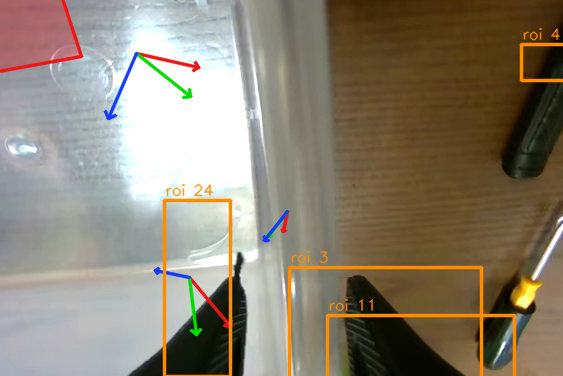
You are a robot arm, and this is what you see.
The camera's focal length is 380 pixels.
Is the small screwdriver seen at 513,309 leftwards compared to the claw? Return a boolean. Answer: false
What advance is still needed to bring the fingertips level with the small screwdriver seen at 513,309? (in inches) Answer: The axial distance from the jaws to the small screwdriver seen at 513,309 is 4.1 inches.
